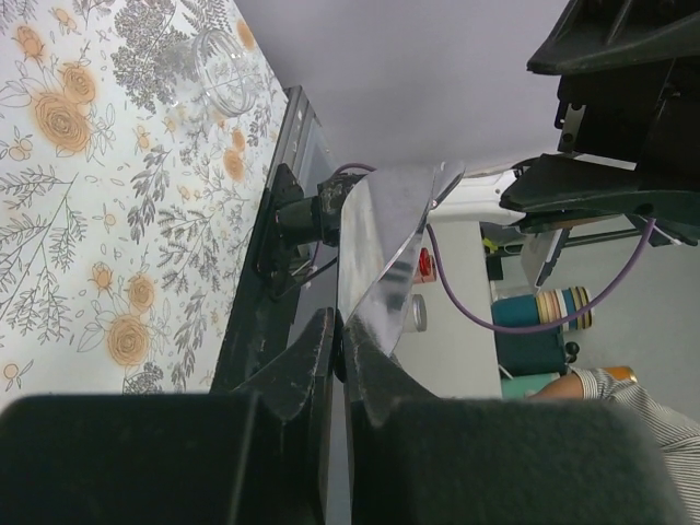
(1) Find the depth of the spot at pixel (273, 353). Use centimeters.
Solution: About 53.8 cm.
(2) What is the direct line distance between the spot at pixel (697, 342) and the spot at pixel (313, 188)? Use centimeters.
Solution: About 253.9 cm.
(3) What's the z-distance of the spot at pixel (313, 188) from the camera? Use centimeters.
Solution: About 74.0 cm.
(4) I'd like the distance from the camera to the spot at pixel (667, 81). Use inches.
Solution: About 8.7 in.
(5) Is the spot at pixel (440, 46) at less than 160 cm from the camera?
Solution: Yes.
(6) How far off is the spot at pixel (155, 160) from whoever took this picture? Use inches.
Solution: About 15.7 in.
